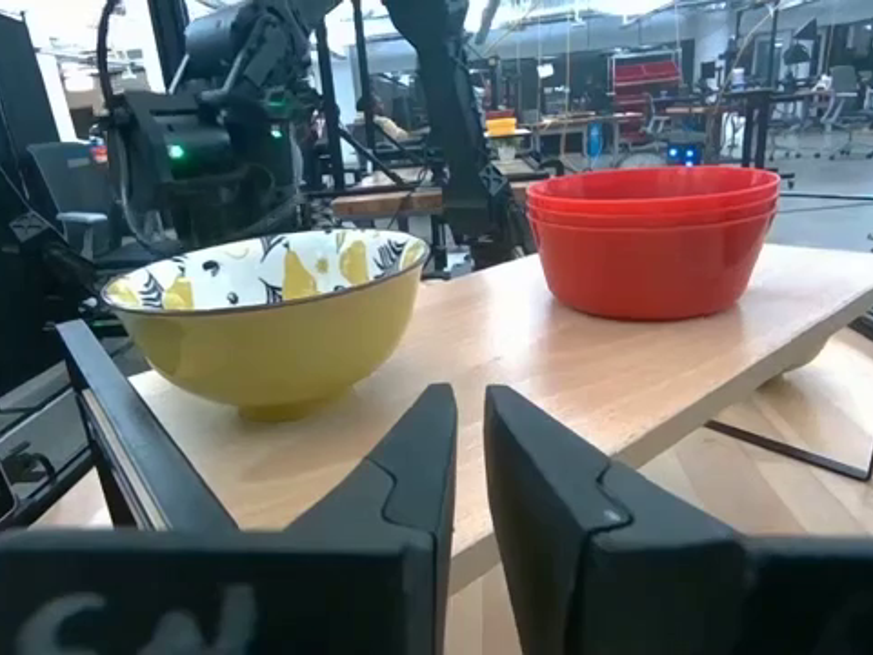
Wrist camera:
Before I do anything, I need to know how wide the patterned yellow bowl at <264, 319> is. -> I'd estimate 89 millimeters.
